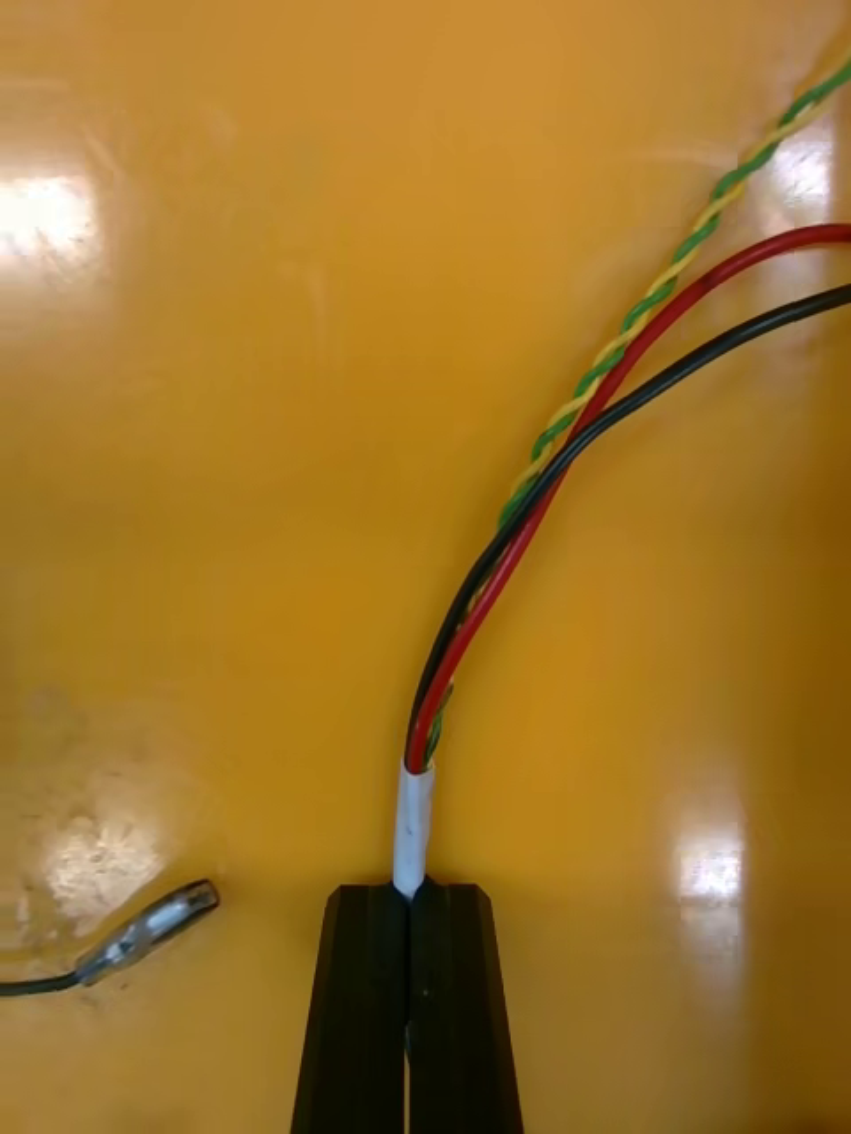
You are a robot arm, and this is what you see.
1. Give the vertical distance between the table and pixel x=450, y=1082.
2.9 cm.
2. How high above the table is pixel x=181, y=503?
0.0 cm.
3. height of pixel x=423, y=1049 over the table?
2.5 cm.
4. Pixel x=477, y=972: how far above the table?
1.6 cm.
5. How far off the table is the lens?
8.6 cm.
